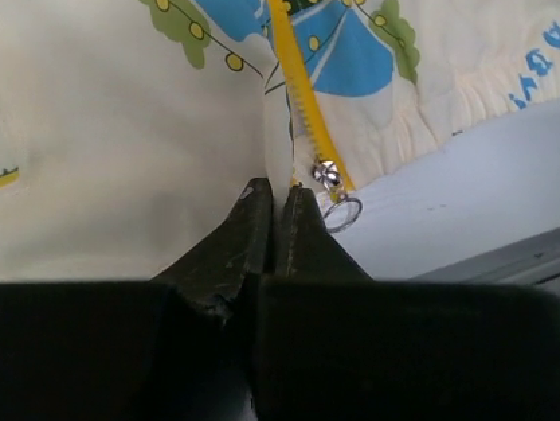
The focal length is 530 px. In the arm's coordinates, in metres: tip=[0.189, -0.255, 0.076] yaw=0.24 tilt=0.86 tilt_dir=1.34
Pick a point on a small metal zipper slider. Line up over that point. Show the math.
Small metal zipper slider: at (325, 172)
Going straight down, the gripper lands at: (222, 164)
Offset right in the image: about 0.043 m
Offset up in the image: about -0.008 m
Image right, in the arm's axes = (cos(yaw), sin(yaw)) = (cos(0.24), sin(0.24)) = (0.971, 0.238)
Image up, in the arm's axes = (-sin(yaw), cos(yaw)) = (-0.238, 0.971)
Move = offset right * image right + offset up * image up = 0.043 * (0.971, 0.238) + (-0.008) * (-0.238, 0.971) = (0.044, 0.002) m
Goal = tip + move = (0.189, -0.255) + (0.044, 0.002) = (0.233, -0.253) m
Distance to move = sqrt(0.044^2 + 0.002^2) = 0.044 m
Lined up before the move (within 0.02 m)? 0.044 >= 0.02, so no
